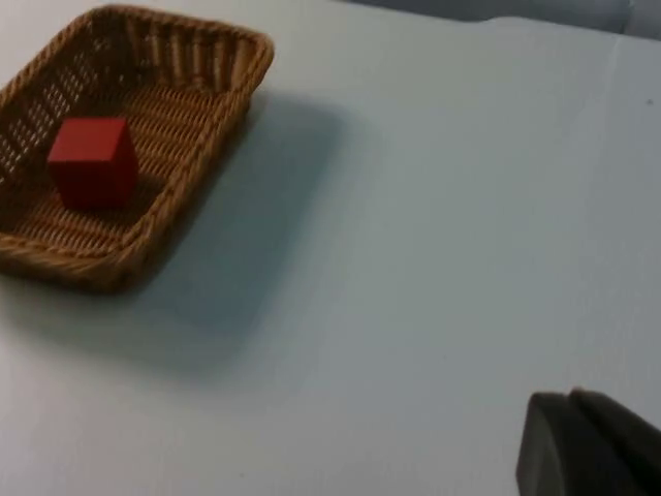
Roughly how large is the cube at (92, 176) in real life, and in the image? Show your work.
Physical span ≈ 7.3 cm
Endpoints: (92, 118), (92, 208)
Span in the image = 208 − 118 = 90 px
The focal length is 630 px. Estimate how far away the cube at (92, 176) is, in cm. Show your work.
Distance from the camera = focal length × physical span ÷ span in the image = 630 × 7.3 ÷ 90 = 51.1 cm
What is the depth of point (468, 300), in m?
0.471
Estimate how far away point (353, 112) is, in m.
0.615
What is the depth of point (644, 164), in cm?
56.6
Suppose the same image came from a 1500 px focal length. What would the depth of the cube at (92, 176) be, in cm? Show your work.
Distance from the camera = focal length × physical span ÷ span in the image = 1500 × 7.3 ÷ 90 = 121.7 cm
